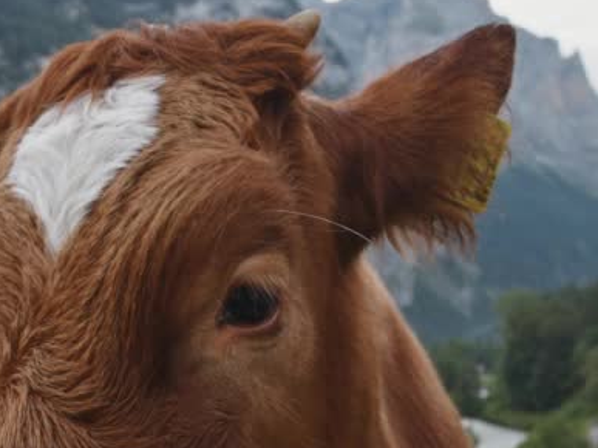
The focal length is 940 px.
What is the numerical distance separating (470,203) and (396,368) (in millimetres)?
999

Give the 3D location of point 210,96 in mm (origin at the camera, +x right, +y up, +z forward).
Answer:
(-168, 230, 1760)

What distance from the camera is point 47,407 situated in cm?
134

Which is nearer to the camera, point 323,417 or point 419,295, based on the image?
point 323,417

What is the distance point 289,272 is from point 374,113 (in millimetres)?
560

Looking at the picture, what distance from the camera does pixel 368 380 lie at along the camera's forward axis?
2017 millimetres

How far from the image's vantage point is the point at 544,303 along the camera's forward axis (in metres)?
55.6

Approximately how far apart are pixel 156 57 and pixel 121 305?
62 centimetres

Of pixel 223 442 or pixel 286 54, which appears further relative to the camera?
pixel 286 54

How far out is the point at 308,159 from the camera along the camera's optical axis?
1.86 meters

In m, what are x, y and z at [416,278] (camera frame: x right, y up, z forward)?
(0.37, -0.19, 3.20)

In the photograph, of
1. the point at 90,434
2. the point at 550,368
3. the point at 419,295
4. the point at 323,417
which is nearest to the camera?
the point at 90,434

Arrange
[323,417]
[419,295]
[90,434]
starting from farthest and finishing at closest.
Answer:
[419,295], [323,417], [90,434]

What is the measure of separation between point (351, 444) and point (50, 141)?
849 millimetres

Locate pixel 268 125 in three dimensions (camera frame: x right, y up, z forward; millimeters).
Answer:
(-66, 182, 1828)

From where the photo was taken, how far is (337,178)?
6.47 feet

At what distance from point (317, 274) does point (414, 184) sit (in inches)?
16.2

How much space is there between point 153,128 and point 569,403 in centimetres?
4591

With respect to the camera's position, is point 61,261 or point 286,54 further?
point 286,54

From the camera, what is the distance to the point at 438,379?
3653 millimetres

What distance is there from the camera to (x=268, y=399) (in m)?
1.56

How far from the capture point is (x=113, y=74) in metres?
1.78

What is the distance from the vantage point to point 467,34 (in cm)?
216
